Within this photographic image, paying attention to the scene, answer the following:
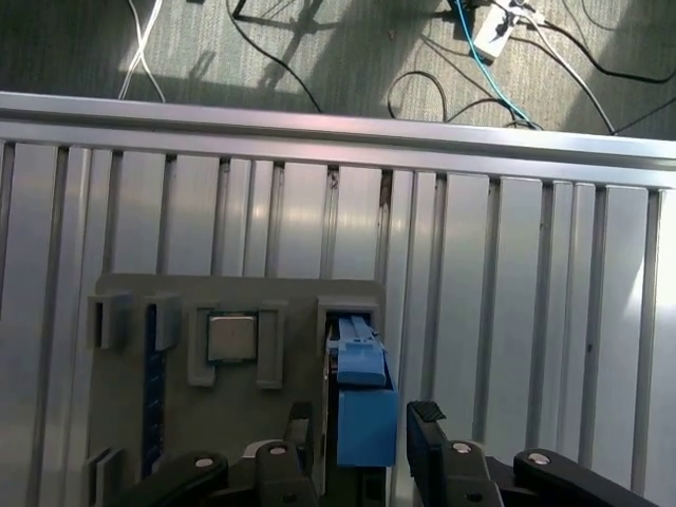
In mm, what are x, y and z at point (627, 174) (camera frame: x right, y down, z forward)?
(218, -62, 309)

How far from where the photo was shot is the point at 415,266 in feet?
1.010

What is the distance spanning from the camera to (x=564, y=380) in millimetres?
307

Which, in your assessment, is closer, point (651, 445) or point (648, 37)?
point (651, 445)

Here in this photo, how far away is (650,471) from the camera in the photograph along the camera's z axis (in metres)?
0.306

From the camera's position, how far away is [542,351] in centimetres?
30.8

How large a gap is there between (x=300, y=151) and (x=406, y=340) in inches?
6.26

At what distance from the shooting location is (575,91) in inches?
46.41

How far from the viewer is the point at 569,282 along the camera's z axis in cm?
30.9

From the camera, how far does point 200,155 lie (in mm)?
311

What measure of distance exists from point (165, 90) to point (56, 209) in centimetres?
99.1

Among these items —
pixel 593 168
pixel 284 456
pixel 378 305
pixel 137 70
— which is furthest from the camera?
pixel 137 70

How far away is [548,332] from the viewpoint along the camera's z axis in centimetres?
30.8

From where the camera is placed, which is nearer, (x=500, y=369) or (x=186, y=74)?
(x=500, y=369)

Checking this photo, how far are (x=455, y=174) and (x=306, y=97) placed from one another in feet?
3.108

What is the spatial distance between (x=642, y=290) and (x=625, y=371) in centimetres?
6.1

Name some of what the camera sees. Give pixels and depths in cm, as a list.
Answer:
- slatted metal table (527, 318): 30.8 cm
- disk (364, 406): 14.5 cm
- small square silver chip (231, 338): 28.6 cm

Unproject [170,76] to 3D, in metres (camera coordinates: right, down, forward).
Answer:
(-0.460, -0.507, 1.160)
